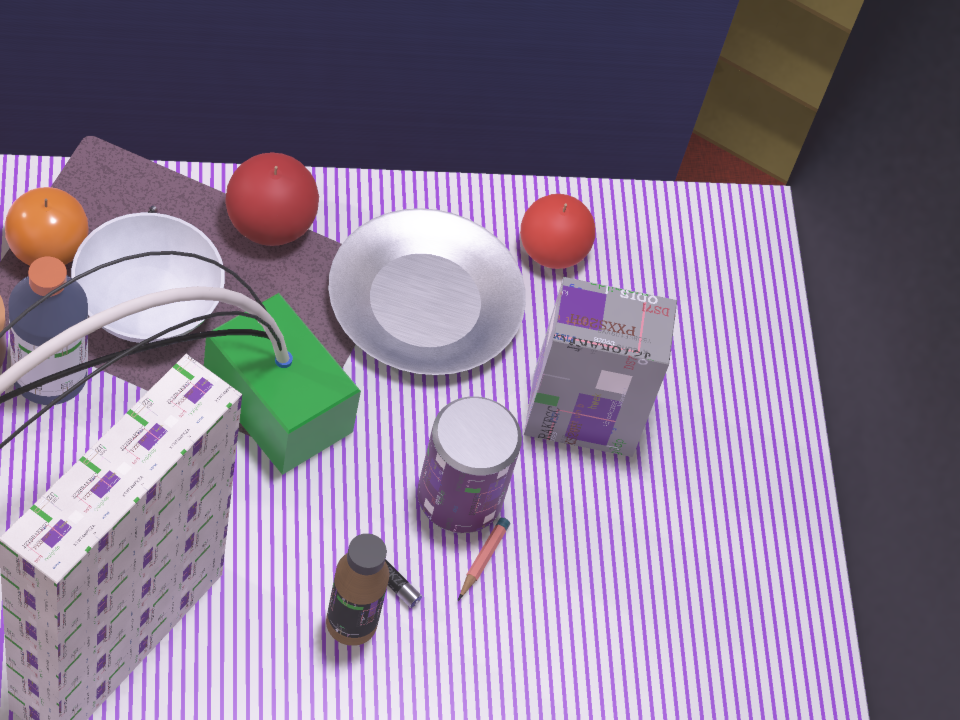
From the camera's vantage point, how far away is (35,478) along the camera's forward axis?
6.556ft

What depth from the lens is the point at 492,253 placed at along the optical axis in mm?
2164

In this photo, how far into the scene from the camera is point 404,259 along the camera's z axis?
2161mm

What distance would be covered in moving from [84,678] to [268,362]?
32.6 cm

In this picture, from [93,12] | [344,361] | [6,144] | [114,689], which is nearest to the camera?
[114,689]

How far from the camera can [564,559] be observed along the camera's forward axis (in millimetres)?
2028

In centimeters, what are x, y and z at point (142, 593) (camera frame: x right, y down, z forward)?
(-25.6, 17.7, 181.5)

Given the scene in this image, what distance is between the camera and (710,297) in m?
2.19

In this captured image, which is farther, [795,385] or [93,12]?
[93,12]

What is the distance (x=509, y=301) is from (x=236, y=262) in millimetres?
246

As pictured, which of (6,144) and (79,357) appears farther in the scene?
(6,144)

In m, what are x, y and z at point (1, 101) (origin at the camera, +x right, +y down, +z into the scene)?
(-0.521, -0.281, 2.609)

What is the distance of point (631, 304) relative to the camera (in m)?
1.99

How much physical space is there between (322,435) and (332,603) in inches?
6.51

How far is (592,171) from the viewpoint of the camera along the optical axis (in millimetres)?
2778

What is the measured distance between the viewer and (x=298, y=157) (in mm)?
2725

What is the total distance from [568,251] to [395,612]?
1.235ft
